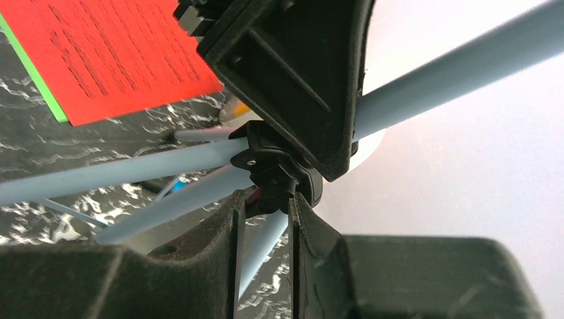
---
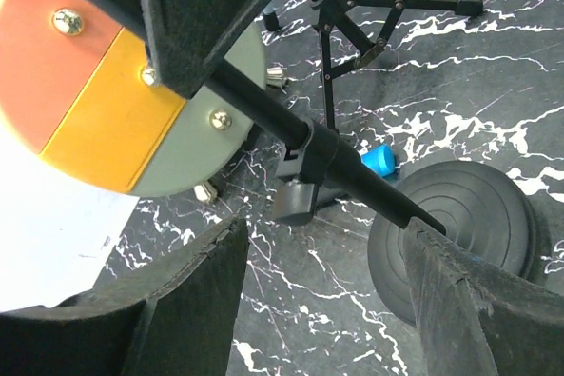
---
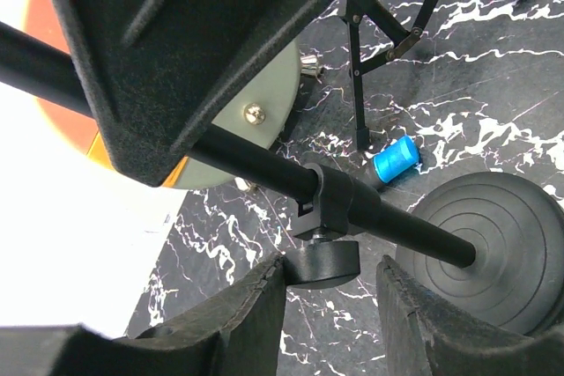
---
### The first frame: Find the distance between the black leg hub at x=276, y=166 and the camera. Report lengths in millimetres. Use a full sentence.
The camera's distance to the black leg hub at x=276, y=166 comes out to 143 millimeters.

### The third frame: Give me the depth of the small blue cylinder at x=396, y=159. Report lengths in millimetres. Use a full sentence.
The range from the camera to the small blue cylinder at x=396, y=159 is 294 millimeters.

